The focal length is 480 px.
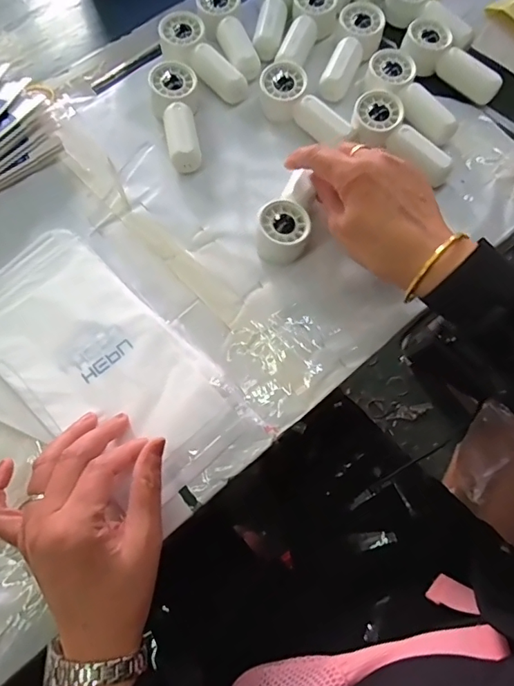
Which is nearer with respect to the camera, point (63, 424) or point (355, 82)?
point (63, 424)

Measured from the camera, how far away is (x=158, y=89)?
46.7 cm

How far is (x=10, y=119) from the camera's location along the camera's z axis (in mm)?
442

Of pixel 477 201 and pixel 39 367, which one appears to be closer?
pixel 39 367

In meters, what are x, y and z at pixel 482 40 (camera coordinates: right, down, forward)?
(0.260, -0.348, 0.553)

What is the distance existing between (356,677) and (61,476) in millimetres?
247

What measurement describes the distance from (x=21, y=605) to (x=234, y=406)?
0.20 metres

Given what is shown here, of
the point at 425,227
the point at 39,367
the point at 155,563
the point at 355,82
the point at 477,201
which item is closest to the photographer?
the point at 155,563

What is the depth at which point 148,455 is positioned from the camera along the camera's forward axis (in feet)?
1.08

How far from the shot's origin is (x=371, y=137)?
1.515 ft

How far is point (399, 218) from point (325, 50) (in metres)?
0.29

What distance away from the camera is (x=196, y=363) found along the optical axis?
0.40 meters

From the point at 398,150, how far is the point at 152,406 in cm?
32.9

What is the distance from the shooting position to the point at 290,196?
0.43 metres

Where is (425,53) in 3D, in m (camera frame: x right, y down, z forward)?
(0.174, -0.300, 0.498)

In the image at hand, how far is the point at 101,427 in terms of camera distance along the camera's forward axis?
14.00 inches

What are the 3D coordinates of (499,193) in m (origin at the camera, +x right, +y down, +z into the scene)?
(0.233, -0.144, 0.463)

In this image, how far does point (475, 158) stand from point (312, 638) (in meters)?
0.51

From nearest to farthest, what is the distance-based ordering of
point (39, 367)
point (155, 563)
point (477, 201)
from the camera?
point (155, 563), point (39, 367), point (477, 201)

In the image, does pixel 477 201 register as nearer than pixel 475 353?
No

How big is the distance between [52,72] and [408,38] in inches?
15.08

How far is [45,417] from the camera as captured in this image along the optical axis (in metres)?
0.38

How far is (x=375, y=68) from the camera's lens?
1.588 feet
